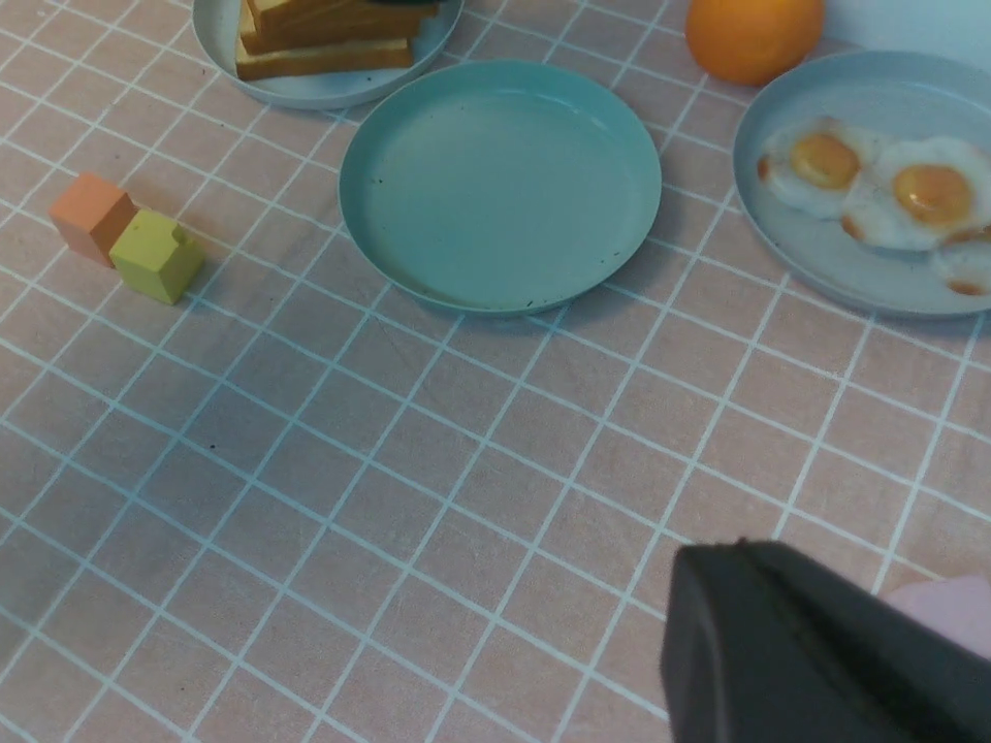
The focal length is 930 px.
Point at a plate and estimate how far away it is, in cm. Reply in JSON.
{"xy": [503, 168], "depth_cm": 58.2}
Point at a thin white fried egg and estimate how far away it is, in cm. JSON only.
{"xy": [820, 151], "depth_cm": 55.4}
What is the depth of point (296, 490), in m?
0.494
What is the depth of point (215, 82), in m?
0.646
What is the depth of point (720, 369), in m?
0.504
